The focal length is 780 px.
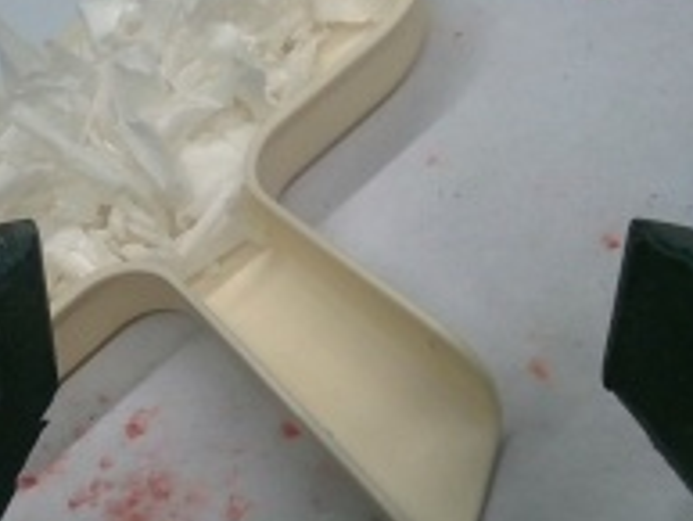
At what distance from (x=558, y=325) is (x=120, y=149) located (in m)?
0.10

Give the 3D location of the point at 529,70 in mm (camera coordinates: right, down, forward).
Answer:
(40, -42, 180)

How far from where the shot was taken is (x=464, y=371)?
13.6 cm

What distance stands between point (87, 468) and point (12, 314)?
0.227 feet

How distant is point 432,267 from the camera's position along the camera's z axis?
0.518 feet

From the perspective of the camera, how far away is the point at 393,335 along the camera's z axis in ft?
0.49

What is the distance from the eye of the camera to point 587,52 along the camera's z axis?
0.18 meters

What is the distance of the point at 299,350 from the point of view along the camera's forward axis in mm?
154

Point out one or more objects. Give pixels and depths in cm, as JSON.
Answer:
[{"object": "dustpan handle", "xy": [357, 371], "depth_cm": 14.8}]

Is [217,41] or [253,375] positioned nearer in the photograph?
[253,375]

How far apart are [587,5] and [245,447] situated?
0.12 m

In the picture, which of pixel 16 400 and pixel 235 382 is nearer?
pixel 16 400

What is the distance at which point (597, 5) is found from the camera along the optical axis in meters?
0.18

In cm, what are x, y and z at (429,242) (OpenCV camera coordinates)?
(1.6, -0.3, 16.1)

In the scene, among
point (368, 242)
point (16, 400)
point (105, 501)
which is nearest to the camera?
point (16, 400)

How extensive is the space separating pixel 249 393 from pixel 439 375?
3.7 centimetres

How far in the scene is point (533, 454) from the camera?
0.13 metres

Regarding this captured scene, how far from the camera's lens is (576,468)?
0.425 ft
